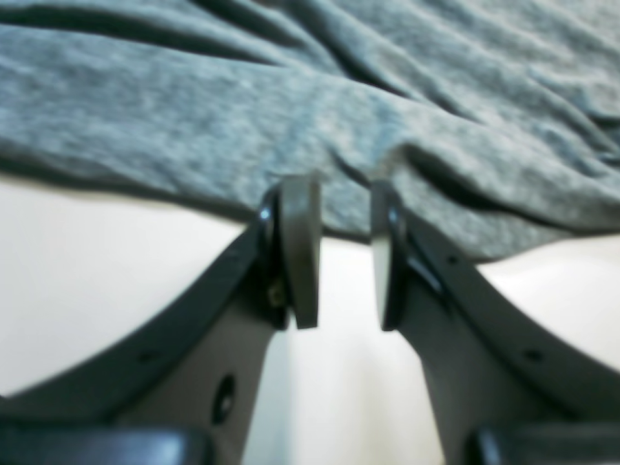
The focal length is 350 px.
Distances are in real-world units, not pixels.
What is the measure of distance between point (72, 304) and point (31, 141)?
3.27 inches

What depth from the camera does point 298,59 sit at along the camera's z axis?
0.20m

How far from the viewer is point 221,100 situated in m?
0.19

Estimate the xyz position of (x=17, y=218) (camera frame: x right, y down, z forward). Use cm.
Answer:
(-14.4, -0.7, 19.0)

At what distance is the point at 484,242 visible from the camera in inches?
6.78

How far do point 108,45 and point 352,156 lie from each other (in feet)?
0.47

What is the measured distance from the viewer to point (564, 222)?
16.9 cm

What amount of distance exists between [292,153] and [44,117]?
0.414 feet

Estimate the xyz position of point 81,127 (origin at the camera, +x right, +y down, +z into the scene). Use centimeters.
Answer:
(-11.4, -5.3, 19.0)

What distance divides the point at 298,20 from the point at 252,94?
2.16 inches

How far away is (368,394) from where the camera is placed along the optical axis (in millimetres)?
167

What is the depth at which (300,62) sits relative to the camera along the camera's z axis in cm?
20.0

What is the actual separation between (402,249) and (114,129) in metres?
0.17

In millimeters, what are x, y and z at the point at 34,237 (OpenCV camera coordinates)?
(-135, 2, 187)

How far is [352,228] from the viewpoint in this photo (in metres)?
0.18

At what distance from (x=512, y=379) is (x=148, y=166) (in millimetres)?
181

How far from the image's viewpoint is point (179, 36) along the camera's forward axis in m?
0.20

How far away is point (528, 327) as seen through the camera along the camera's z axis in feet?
0.19
